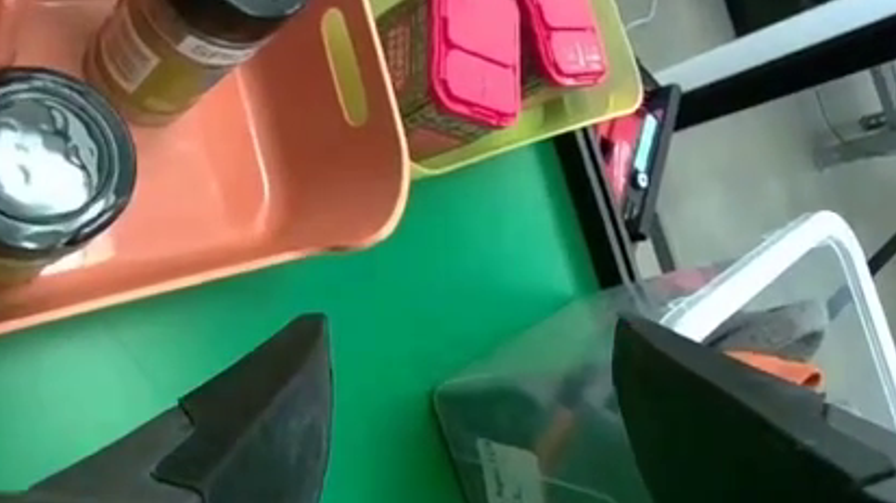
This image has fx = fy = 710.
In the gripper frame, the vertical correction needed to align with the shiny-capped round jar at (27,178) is 1 cm up.
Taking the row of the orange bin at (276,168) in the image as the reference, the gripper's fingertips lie below it.
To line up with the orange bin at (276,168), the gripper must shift left.
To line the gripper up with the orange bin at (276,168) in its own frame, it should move 7 cm to the left and 3 cm down.
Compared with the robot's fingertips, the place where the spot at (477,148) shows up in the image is higher.
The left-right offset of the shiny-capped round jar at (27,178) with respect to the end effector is 10 cm to the left.
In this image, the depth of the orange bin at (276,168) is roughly 31 cm.
